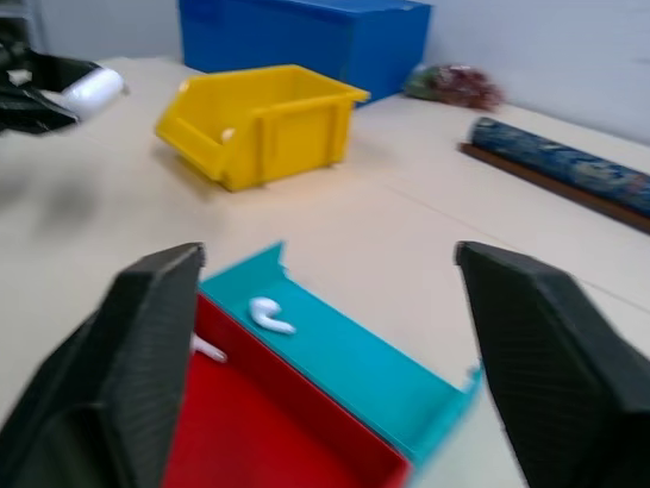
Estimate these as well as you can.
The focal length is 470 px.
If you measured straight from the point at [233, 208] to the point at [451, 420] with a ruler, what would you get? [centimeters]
26.7
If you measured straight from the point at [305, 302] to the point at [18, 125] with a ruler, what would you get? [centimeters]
21.5
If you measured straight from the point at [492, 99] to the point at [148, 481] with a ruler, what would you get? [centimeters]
78.3
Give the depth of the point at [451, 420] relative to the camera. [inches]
9.1
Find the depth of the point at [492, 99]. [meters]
0.746
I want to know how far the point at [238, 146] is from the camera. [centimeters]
41.5
